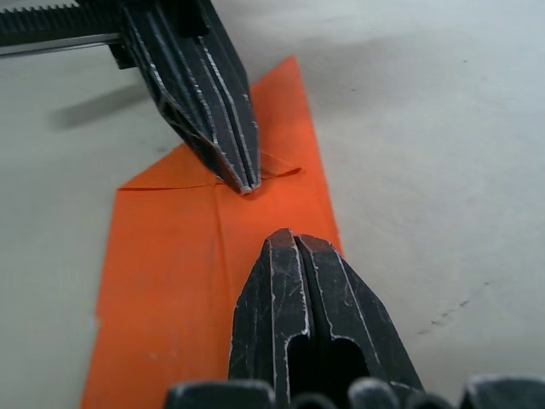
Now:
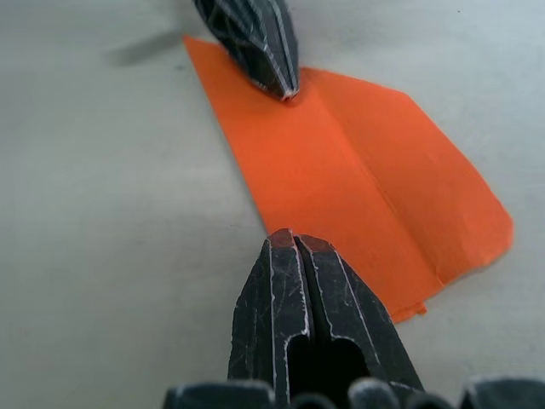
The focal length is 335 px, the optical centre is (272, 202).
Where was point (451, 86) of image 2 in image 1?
[474, 150]
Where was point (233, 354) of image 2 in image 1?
on the gripper
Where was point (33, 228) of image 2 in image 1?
out of view
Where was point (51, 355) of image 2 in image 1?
out of view
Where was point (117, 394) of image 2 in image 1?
out of view
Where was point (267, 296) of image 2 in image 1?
on the gripper
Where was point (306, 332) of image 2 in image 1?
on the gripper
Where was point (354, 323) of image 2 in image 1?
on the gripper
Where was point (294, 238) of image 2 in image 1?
on the gripper
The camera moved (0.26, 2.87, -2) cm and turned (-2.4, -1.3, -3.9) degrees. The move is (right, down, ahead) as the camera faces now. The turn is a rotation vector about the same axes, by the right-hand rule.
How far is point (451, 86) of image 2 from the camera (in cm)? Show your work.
Same point in image 1: (474, 150)
Lens distortion: small
Without the rotation = (474, 150) rotated by (2.4, 1.3, 3.9) degrees = (490, 149)
Shift in y = 149 - 86 = 63 px
Pixels from centre = 149 - 202 = -53 px
Depth = (focal length * move down - pixels from centre * move ahead) / shift = (335 * 2.87 - (-53) * (-2)) / 63 = (961.45 - 106) / 63 = 855.45 / 63 = 13.6 cm
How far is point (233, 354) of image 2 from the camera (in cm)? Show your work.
Same point in image 1: it moves with the camera, so can't triangulate
Estimated depth ≈ 5.9 cm
